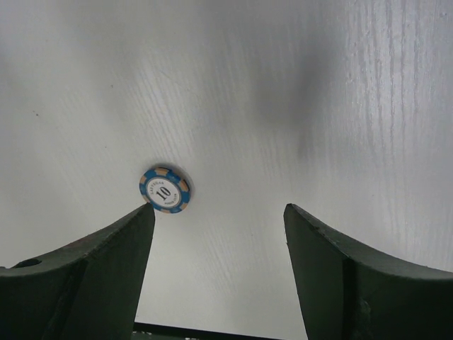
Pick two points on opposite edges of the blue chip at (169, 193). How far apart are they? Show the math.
True size ≈ 3.9 cm
Endpoints: (144, 174), (186, 206)
Size in pixels = √((186 - 144)² + (206 - 174)²) = 53 px
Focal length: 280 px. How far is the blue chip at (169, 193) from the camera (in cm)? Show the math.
Depth = focal length · true size / size in pixels = 280 · 3.9 / 53 = 20.6 cm
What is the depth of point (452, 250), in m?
0.179
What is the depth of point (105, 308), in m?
0.086
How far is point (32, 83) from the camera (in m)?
0.190
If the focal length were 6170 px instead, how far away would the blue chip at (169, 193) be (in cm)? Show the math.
Depth = focal length · true size / size in pixels = 6170 · 3.9 / 53 = 454.0 cm
